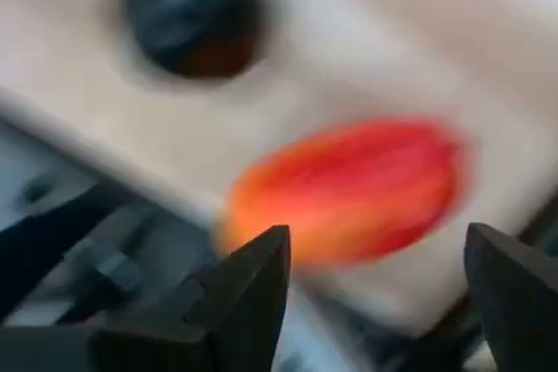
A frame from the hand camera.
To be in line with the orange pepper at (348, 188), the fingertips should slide 0.3 inches to the left.
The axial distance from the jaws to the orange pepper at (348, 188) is 2.2 inches.
